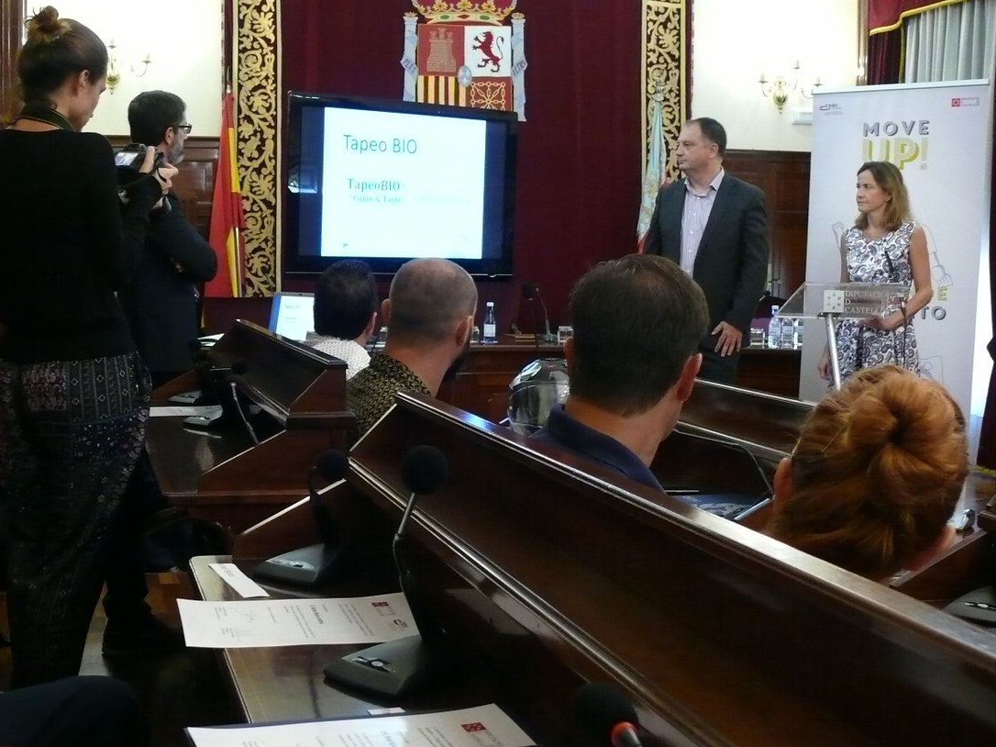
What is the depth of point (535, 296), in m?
7.307
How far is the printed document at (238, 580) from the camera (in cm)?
189.4
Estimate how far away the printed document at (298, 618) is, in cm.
170.8
